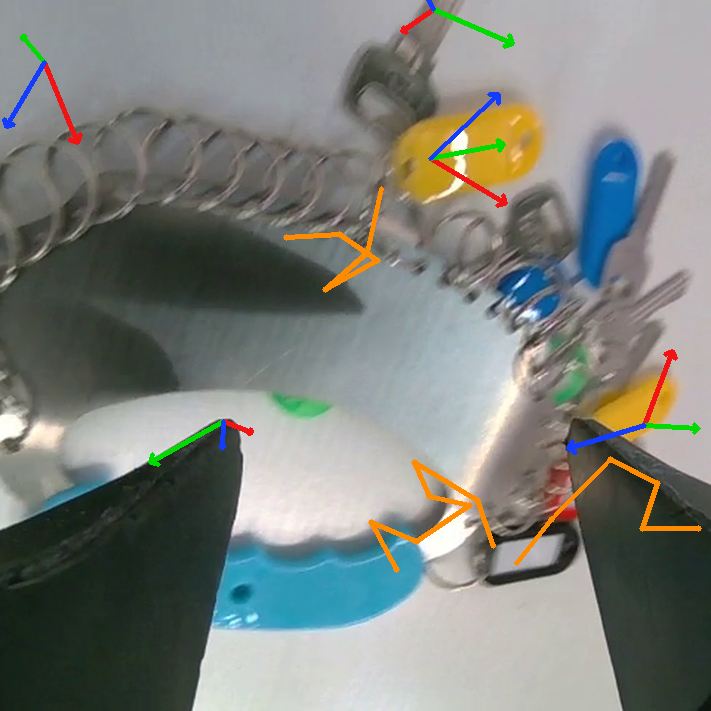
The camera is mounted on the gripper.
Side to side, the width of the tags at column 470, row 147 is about 0.021 m.
